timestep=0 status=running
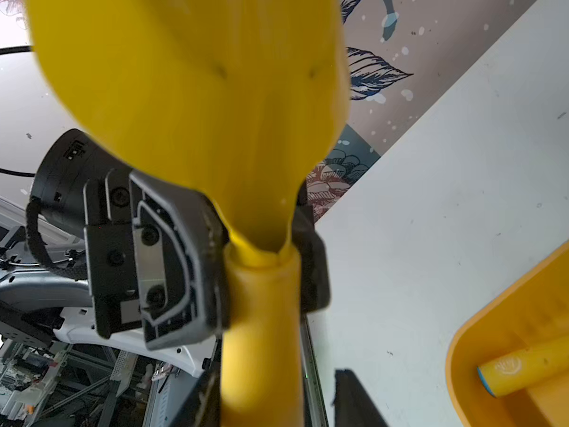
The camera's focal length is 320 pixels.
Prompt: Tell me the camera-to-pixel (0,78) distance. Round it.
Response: Maybe 51 centimeters.

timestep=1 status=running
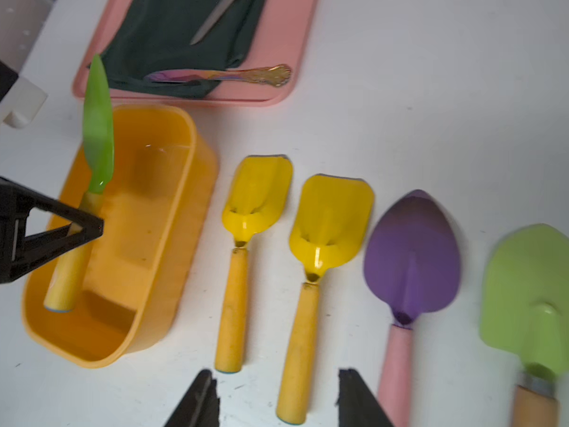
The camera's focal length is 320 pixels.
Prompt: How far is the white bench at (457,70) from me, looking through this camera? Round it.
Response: Maybe 31 centimeters.

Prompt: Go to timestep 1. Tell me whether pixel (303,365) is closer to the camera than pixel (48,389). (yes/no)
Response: yes

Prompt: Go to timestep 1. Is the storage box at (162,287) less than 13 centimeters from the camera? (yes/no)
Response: no

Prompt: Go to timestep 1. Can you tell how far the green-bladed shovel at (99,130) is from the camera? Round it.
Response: About 27 centimeters from the camera.

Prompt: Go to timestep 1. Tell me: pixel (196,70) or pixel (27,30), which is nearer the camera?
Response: Pixel (196,70) is nearer the lens.

